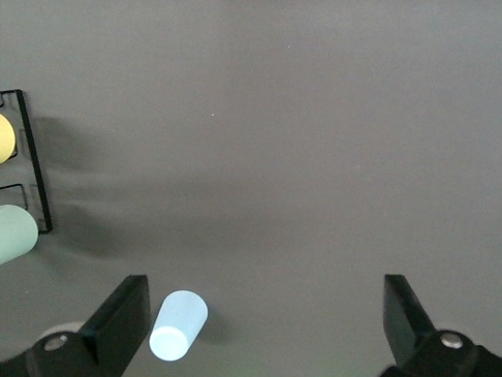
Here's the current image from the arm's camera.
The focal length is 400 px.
The width across the blue cup works out to 6.9 cm.
The longest visible dimension of the blue cup is 10.4 cm.
